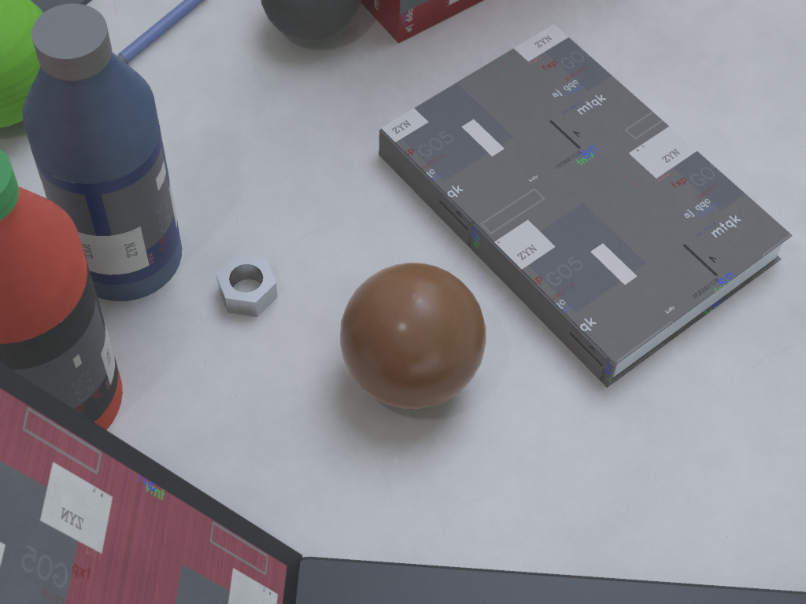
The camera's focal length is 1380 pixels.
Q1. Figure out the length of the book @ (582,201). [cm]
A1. 17.7 centimeters

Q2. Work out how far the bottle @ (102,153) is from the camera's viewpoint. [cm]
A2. 57.9 centimeters

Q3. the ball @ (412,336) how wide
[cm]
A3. 6.5 centimeters

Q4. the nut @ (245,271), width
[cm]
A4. 2.6 centimeters

